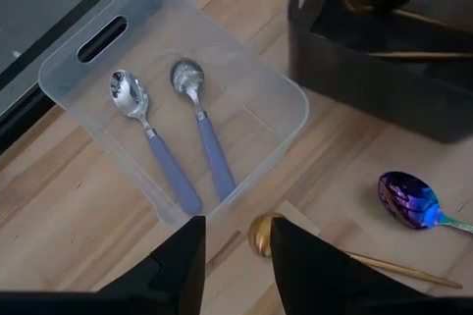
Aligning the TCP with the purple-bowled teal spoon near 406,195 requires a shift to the right.
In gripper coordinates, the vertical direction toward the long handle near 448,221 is down.
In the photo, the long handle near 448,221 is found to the right of the gripper.
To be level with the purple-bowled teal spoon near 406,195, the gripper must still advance 0.139 metres.
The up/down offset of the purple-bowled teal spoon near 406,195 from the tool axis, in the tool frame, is 0.044 metres down.
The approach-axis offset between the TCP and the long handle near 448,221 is 0.144 metres.
